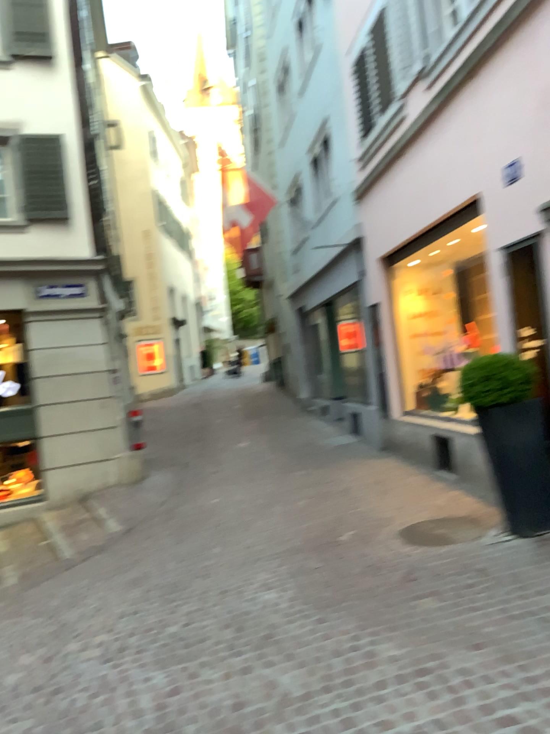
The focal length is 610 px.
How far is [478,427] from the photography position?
4.66 metres

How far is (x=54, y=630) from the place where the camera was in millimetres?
4418

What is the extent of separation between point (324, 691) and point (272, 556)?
82.4 inches

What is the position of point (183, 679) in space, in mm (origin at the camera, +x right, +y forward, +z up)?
(-483, 3287, -1713)

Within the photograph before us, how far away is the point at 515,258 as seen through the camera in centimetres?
454

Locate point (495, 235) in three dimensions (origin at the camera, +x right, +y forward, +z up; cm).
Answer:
(164, 453, 91)

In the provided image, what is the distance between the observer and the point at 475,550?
4387mm

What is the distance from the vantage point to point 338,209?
418 centimetres

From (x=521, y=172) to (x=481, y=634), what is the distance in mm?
2977

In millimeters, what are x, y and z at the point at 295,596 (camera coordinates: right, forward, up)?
(142, 4078, -1574)

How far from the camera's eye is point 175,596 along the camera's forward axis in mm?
4547

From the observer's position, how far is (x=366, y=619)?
354 cm

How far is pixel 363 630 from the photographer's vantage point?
340cm

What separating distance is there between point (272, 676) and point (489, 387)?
2549mm

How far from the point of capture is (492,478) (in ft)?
15.2
